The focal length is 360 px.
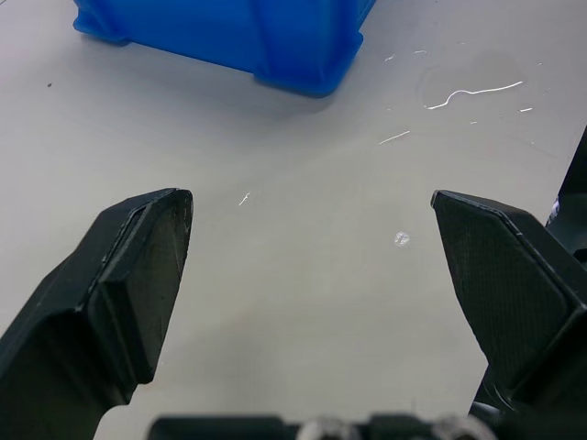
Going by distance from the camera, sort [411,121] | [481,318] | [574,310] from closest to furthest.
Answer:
1. [574,310]
2. [481,318]
3. [411,121]

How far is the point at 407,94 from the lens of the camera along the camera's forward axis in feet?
0.673

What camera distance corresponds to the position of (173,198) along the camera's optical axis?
0.082 m

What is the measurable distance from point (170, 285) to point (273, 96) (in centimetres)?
16.2

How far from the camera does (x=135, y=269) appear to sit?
6.1cm

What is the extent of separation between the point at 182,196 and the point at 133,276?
32mm

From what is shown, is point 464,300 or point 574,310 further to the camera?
point 464,300

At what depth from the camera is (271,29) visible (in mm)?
181

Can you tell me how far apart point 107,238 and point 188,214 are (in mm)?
31

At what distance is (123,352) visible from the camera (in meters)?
0.063

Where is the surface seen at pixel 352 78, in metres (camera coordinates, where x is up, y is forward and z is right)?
(0.082, 0.215, 0.037)

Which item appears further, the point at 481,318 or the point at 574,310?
the point at 481,318

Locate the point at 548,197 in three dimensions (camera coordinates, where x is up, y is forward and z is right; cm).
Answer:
(0.9, 16.7, 12.1)

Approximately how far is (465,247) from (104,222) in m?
0.077

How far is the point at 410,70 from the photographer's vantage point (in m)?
0.214

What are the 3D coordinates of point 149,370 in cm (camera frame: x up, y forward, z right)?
(-2.9, 6.8, -2.7)

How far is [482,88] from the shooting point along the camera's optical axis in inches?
7.96

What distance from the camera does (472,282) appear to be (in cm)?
7.9

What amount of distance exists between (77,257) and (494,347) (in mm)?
81

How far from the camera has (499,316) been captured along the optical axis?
70mm

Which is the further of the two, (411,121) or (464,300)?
(411,121)

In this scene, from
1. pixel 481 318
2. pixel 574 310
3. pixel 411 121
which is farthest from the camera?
pixel 411 121
